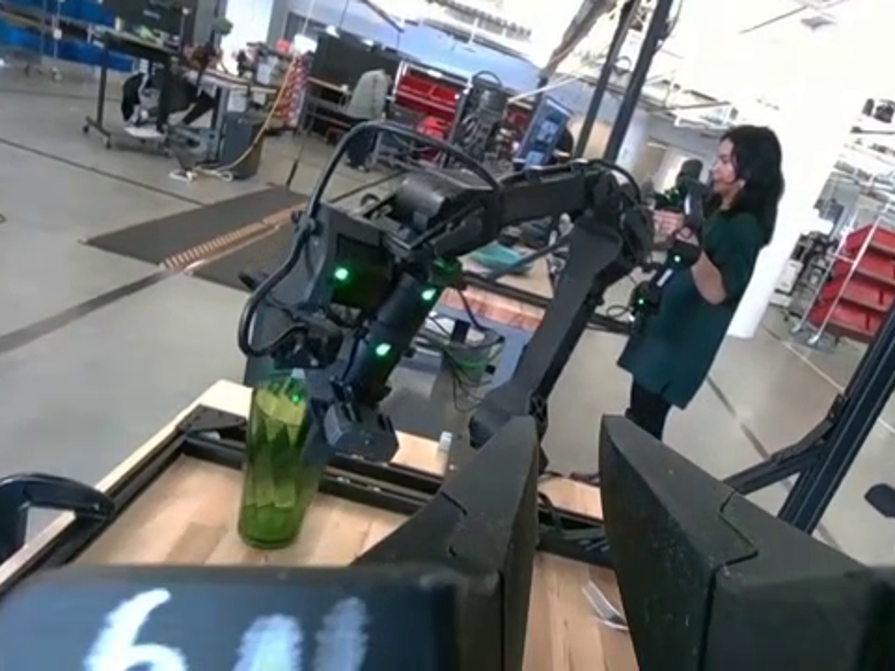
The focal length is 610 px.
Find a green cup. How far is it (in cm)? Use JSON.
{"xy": [280, 483], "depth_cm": 58.3}
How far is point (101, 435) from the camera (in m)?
1.99
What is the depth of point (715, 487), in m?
0.08
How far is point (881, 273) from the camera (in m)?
5.33
